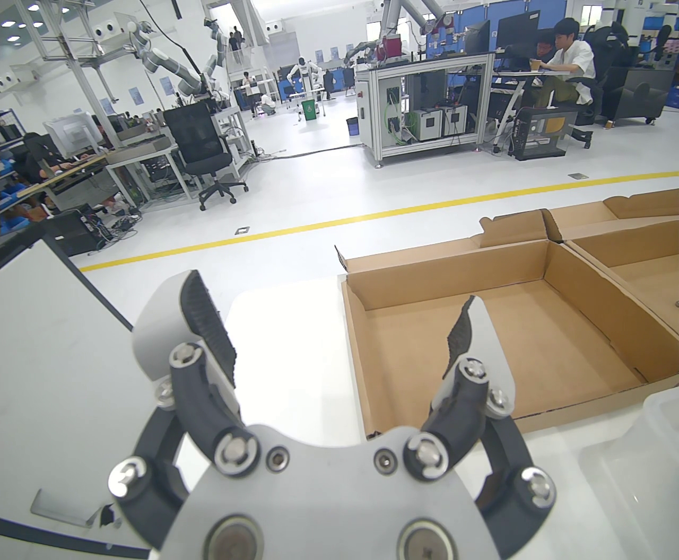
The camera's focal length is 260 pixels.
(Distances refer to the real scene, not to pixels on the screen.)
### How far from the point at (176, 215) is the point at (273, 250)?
About 6 ft

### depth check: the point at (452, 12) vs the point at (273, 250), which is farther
The point at (452, 12)

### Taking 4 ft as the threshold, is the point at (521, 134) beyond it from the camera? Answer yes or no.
Yes

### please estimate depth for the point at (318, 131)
About 15 ft

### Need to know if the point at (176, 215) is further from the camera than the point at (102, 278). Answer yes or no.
Yes

